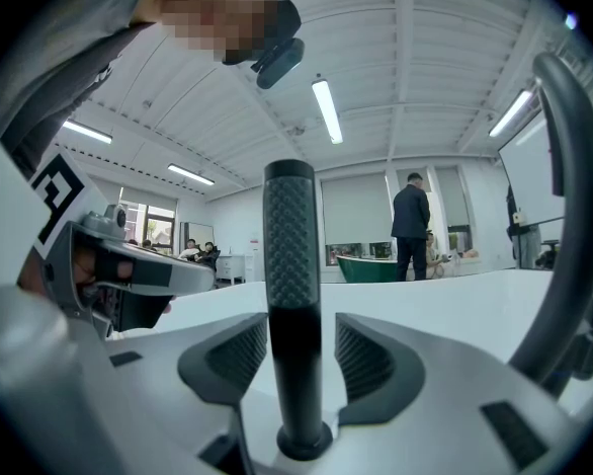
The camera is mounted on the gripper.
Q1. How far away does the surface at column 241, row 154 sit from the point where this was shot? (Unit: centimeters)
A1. The surface at column 241, row 154 sits about 285.5 cm away.

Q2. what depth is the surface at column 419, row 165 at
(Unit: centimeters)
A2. 259.7 cm from the camera.

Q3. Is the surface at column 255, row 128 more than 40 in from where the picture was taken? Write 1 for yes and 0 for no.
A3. 1

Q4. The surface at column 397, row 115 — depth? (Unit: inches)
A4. It's roughly 64.3 in from the lens.

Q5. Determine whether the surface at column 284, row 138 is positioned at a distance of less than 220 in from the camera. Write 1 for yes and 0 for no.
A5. 1

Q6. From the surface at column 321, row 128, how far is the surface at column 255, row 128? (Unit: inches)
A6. Somewhere around 43.6 in.

